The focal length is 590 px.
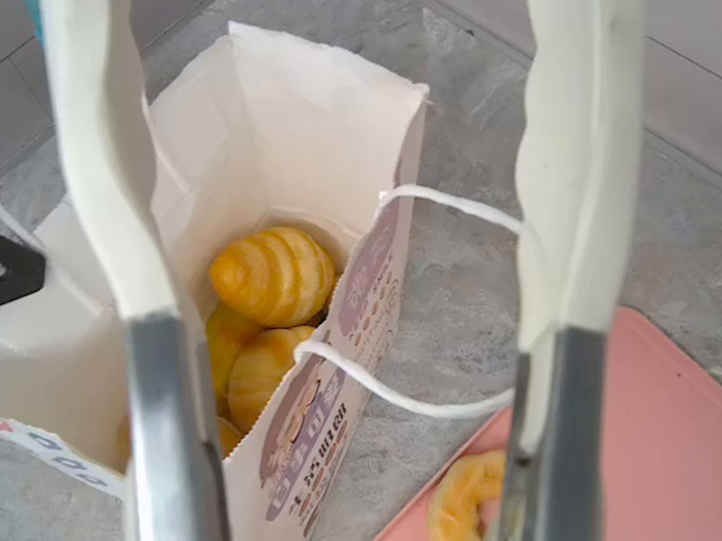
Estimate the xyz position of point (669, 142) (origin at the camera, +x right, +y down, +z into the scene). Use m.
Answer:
(0.318, -0.120, 0.617)

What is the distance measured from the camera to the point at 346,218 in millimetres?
413

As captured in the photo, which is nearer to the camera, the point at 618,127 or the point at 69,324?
the point at 618,127

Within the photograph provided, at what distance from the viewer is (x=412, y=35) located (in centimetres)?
68.3

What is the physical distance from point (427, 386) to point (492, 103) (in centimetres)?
30.1

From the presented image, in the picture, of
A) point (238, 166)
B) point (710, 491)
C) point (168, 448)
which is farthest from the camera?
point (710, 491)

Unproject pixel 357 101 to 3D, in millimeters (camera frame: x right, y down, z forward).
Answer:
(-2, -83, 326)

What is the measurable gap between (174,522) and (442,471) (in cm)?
43.5

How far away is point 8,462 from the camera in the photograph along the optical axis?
49.0 cm

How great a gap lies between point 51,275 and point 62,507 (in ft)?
0.89

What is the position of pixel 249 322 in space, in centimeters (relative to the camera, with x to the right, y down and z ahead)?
(-8.2, 3.8, 43.5)

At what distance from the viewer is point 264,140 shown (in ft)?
1.25

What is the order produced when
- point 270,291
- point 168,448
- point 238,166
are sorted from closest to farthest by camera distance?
point 168,448, point 238,166, point 270,291

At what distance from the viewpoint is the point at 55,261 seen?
0.942 feet

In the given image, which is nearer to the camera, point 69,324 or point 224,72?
point 69,324

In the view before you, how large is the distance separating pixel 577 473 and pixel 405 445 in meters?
0.43

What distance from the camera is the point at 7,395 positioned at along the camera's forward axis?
279 mm

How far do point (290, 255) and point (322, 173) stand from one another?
0.187 ft

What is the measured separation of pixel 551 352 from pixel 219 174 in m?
0.32

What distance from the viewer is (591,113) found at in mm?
78

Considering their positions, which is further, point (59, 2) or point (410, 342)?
point (410, 342)

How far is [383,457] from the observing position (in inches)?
18.96

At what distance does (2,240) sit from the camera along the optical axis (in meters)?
0.26
